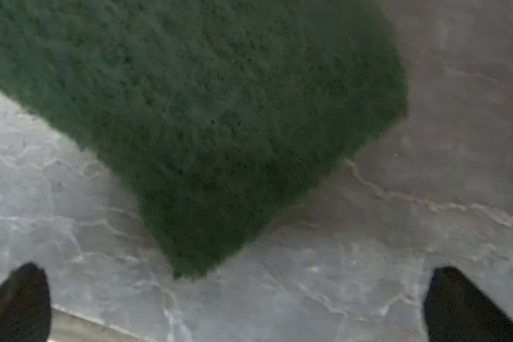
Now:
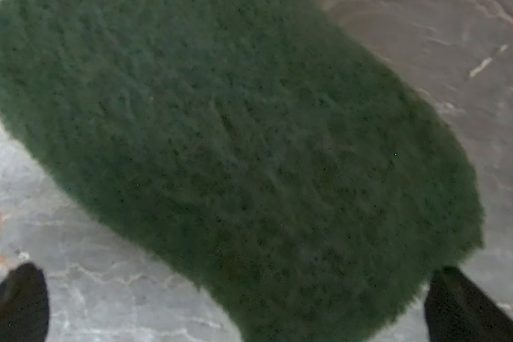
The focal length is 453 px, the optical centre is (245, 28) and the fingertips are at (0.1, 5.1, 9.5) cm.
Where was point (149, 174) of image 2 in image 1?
[20, 21]
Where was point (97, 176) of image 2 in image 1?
out of view
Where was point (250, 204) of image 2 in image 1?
[133, 56]
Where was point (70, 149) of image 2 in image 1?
out of view
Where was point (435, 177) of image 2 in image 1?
[346, 33]
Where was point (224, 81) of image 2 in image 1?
out of view
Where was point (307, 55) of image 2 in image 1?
out of view
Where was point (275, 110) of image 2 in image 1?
out of view
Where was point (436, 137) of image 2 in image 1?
out of view
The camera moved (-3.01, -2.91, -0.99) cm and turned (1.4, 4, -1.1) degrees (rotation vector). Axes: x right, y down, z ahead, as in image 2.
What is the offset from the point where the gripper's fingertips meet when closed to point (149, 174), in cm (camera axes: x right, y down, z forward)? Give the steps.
In image 1: (20, 21)
Lens distortion: small
Corrected for the turn = (20, 21) rotated by (-1.4, -4, 1.1) degrees = (-21, 27)
Shift in x = -21 - 149 = -170 px
Pixels from centre = -21 - 245 = -266 px
Depth = (focal length × move right - pixels from centre × move ahead) / shift = (453 × (-3.01) - (-266) × (-0.99)) / (-170) = (-1363.53 - 263.34) / (-170) = -1626.87 / (-170) = 9.6 cm
Right of the camera ≈ -2.0 cm
Down from the camera ≈ 2.9 cm
Offset = (right, down, depth) - fingertips = (-2.0, 2.9, 9.6) - (0.1, 5.1, 9.5) = (-2.1, -2.2, 0.1) cm
Would closing now pinch that exact spot? no
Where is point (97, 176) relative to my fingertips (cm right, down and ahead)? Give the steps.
In image 1: out of view, so can't triangulate
Depth by eye ≈ 9.6 cm
Right of the camera ≈ -3.1 cm
Down from the camera ≈ 2.9 cm
Offset = (right, down, depth) - fingertips = (-3.1, 2.9, 9.6) - (0.1, 5.1, 9.5) = (-3.2, -2.2, 0.1) cm
Would closing now pinch that exact spot? no
